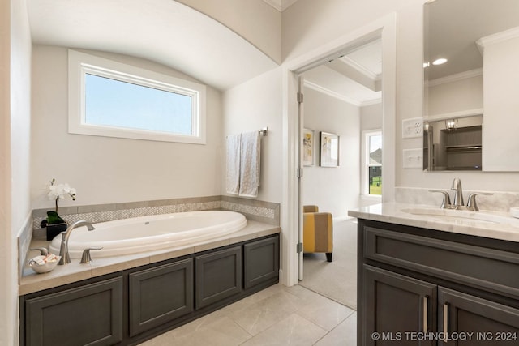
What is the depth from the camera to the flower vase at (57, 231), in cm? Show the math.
Edges: (45, 228), (67, 228)
Actual span parallel to the image plane ~ 18.4 cm
Apparent span = 67 - 45 = 22 px
Focal length ~ 250 px
Depth = focal length * actual span / apparent span = 250 * 18.4 / 22 = 209.1 cm
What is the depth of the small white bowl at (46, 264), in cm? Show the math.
Edges: (28, 264), (60, 260)
Actual span parallel to the image plane ~ 17.9 cm
Apparent span = sqrt((60 - 28)**2 + (264 - 260)**2) = 32 px
Depth = focal length * actual span / apparent span = 250 * 17.9 / 32 = 139.8 cm
